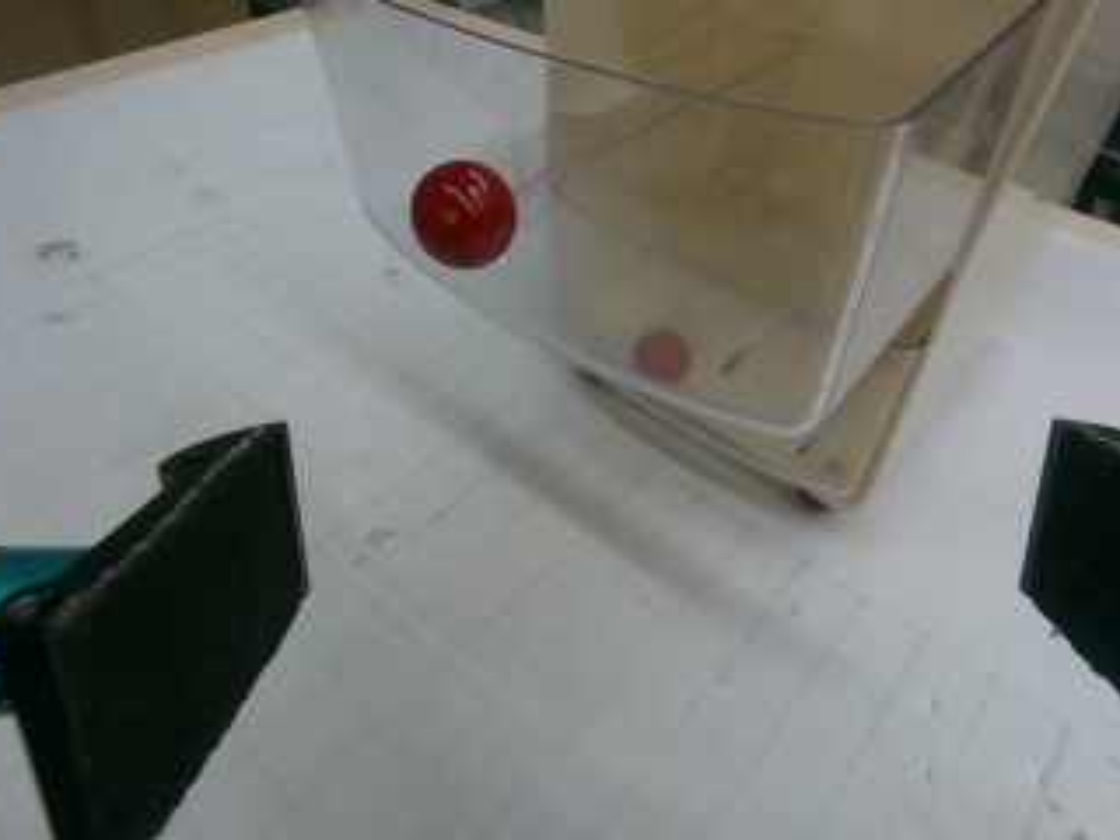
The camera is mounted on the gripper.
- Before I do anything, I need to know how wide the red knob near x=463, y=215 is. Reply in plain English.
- The breadth of the red knob near x=463, y=215 is about 0.7 in.
